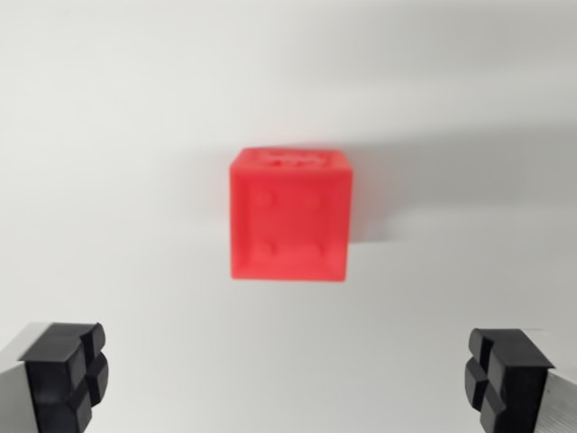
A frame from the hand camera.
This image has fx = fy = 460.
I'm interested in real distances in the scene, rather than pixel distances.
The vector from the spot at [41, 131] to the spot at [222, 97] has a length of 98 mm.
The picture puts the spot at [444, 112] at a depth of 238 mm.
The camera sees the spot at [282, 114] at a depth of 239 mm.
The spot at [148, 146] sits 245 mm from the camera.
